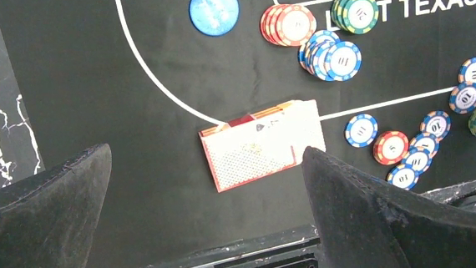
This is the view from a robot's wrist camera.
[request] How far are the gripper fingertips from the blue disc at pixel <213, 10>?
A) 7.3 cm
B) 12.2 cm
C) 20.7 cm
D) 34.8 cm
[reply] C
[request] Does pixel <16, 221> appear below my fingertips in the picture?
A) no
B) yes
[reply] B
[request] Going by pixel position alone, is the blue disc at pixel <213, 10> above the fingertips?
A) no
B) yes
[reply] B
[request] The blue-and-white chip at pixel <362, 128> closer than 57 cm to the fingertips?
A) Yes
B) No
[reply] A
